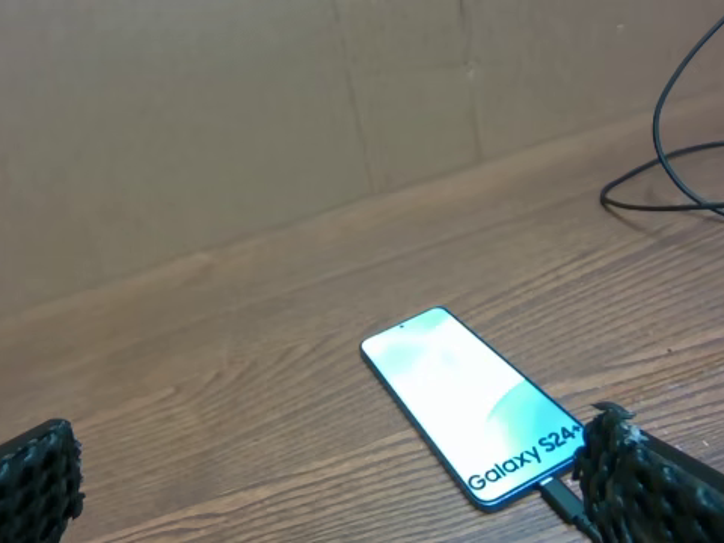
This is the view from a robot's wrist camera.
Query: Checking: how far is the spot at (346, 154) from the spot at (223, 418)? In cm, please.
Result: Around 37.4 centimeters.
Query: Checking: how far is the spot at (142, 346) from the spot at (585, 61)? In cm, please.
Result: Around 62.5 centimeters.
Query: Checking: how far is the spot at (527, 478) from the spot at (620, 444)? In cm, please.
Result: Around 19.5 centimeters.
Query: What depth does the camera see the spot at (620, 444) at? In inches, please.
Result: That's 3.4 inches.
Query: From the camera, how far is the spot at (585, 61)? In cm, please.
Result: 64.2 centimeters or so.
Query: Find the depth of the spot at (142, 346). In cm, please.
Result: About 45.3 centimeters from the camera.
